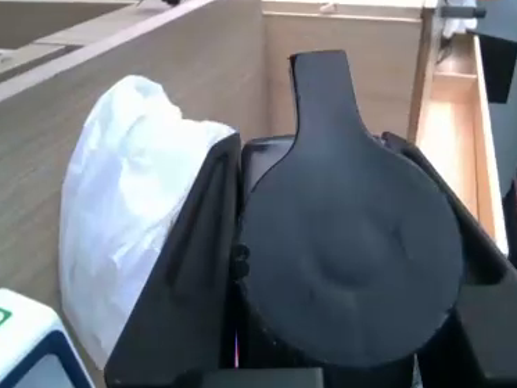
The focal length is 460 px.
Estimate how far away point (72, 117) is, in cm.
37.4
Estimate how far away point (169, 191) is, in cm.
36.3
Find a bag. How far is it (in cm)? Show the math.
Position in the image: (142, 147)
Edge pixels: (62, 301), (172, 104)
Span in the image = sqrt((172 - 62)^2 + (301 - 104)^2) = 226 px
Real span: about 19.3 cm
Distance = focal length * real span / span in the image = 460 * 19.3 / 226 = 39.3 cm
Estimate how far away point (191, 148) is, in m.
0.39
